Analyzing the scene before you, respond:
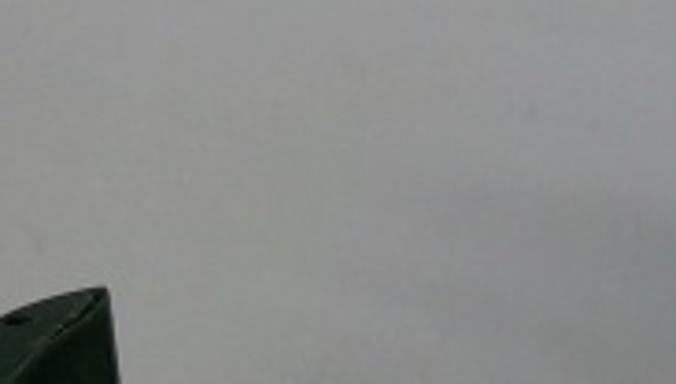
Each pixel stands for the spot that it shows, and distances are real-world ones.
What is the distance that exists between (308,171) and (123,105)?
2.37 inches

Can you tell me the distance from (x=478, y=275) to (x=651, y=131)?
0.185 ft

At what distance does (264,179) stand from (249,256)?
23mm

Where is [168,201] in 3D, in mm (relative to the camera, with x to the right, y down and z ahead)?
(-38, 3, 190)

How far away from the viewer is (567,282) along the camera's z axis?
0.154 meters

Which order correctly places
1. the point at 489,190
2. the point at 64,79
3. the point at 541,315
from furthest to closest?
the point at 64,79
the point at 489,190
the point at 541,315

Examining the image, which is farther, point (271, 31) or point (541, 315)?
point (271, 31)

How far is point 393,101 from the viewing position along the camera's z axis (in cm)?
20.2

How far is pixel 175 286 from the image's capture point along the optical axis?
0.172 meters

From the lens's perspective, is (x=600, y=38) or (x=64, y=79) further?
(x=64, y=79)

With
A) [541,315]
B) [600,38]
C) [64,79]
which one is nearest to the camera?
[541,315]

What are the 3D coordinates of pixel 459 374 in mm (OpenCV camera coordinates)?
(23, 34, 144)

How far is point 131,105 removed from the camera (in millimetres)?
218

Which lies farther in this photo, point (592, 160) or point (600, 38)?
point (600, 38)

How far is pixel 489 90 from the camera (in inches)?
7.82

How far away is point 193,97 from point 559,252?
4.16 inches

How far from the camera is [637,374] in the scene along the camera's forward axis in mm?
138

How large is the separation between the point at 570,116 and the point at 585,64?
0.020 meters

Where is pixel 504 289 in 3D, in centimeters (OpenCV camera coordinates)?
(3.3, 1.9, 15.6)

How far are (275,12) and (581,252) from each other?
12.1 cm

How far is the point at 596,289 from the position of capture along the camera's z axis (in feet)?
0.499

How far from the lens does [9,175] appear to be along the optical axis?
207 mm

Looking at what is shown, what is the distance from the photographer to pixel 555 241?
162 mm
